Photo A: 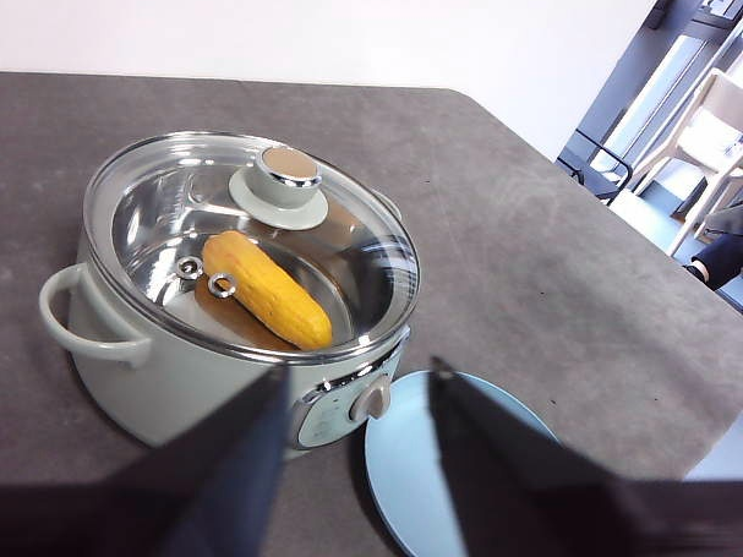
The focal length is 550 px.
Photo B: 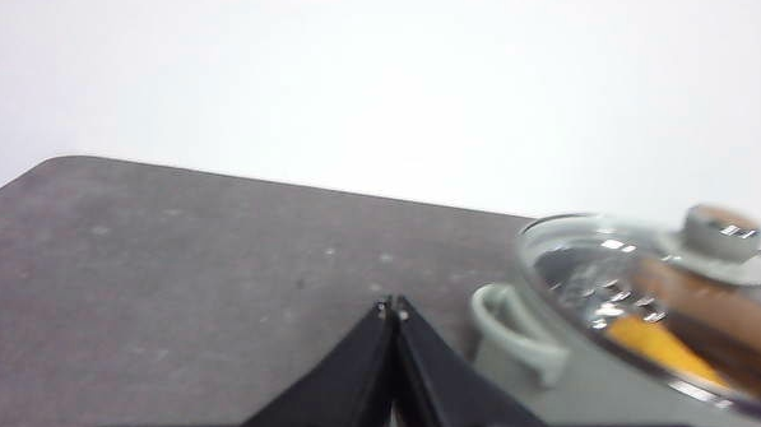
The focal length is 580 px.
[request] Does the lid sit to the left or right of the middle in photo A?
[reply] Left
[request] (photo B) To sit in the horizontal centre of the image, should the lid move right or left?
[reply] Left
